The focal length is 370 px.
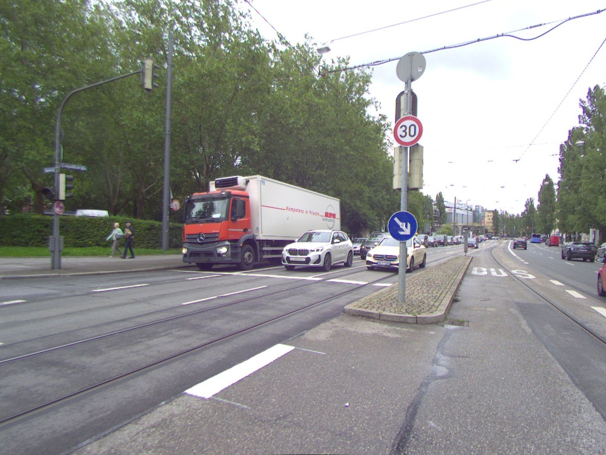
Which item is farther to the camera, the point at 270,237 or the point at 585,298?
the point at 270,237

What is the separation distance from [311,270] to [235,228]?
3555 mm

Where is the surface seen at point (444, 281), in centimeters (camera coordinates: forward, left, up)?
(1043, -401, -145)

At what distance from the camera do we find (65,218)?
21.1 metres

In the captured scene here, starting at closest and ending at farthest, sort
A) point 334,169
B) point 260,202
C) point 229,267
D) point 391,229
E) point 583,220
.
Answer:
point 391,229 < point 229,267 < point 260,202 < point 334,169 < point 583,220

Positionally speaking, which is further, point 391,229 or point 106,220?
point 106,220

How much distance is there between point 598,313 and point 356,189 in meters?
32.1

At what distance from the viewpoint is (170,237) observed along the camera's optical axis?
23474 mm

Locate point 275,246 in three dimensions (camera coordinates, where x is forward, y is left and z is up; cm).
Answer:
(1837, 137, -89)

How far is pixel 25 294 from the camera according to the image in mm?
7664

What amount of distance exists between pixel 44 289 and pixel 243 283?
4.36 metres

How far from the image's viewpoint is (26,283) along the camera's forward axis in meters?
9.13

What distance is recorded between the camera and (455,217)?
279 inches

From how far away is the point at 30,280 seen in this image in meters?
9.65

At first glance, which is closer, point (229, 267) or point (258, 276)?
point (258, 276)

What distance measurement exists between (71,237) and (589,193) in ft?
222

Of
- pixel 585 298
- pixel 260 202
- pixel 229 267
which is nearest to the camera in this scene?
pixel 585 298

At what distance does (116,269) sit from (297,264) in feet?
21.1

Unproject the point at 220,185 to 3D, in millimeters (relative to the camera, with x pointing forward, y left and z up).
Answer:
(16205, 3568, 1723)

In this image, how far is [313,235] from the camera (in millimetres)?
16875

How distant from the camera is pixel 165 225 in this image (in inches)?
867

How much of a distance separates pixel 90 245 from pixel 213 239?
832cm

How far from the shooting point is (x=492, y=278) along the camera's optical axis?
1243 centimetres
